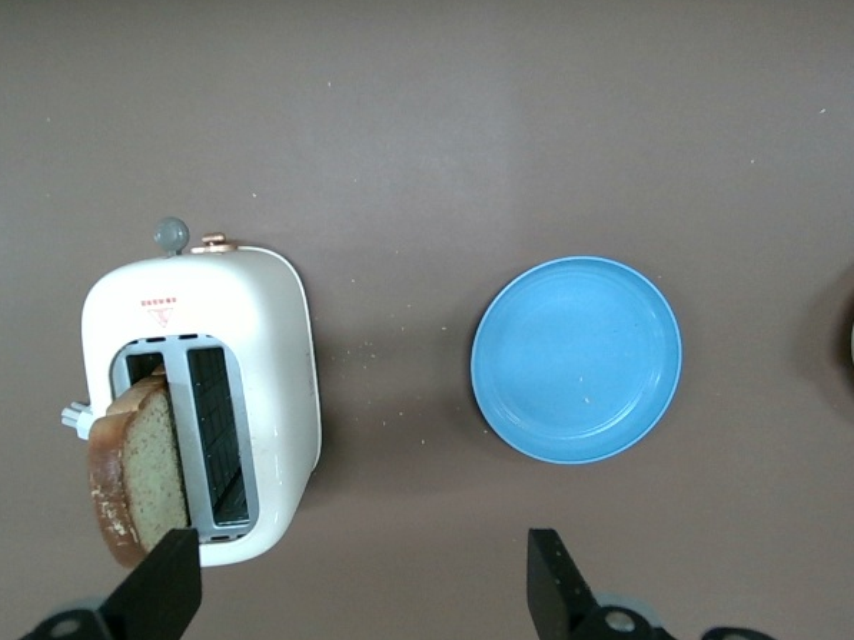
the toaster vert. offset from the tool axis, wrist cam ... up 5.4 cm
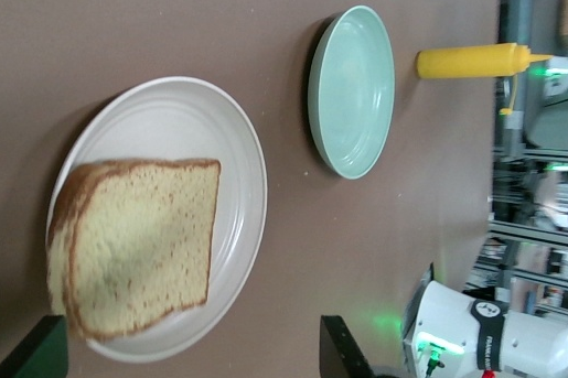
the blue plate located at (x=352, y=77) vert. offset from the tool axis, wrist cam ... up 13.5 cm
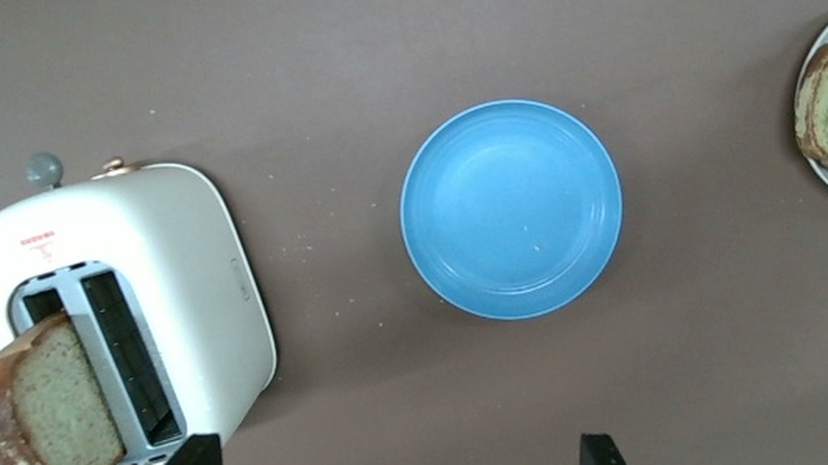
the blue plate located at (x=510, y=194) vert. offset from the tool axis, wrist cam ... up 4.9 cm
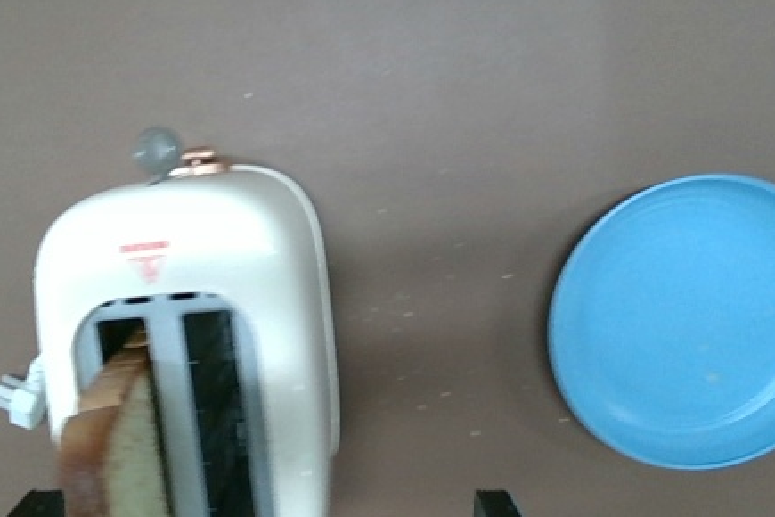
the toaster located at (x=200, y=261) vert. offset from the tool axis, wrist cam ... up 4.0 cm
